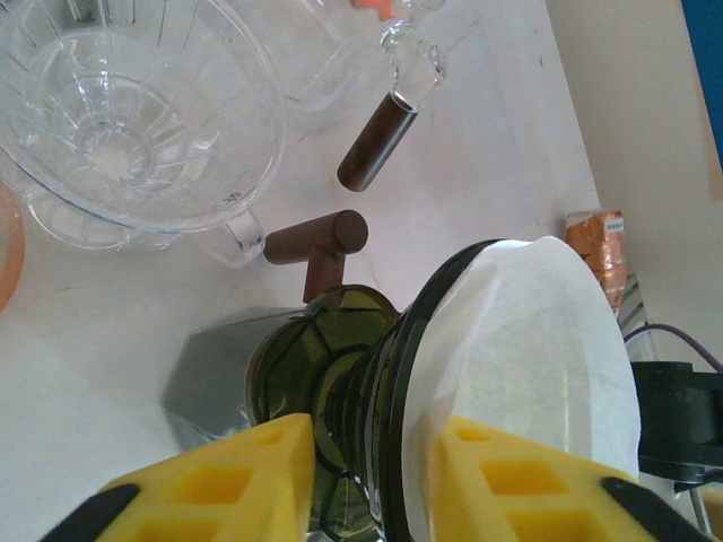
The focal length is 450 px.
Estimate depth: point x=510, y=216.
roughly 44.8 cm
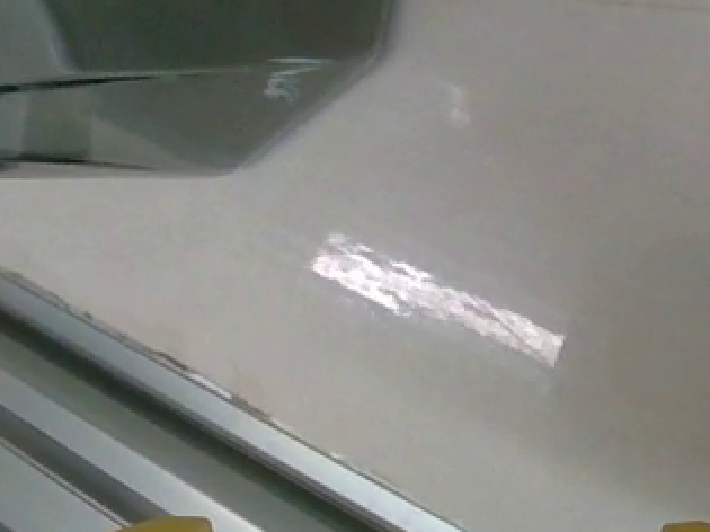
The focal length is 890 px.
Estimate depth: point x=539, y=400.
roughly 13.7 cm
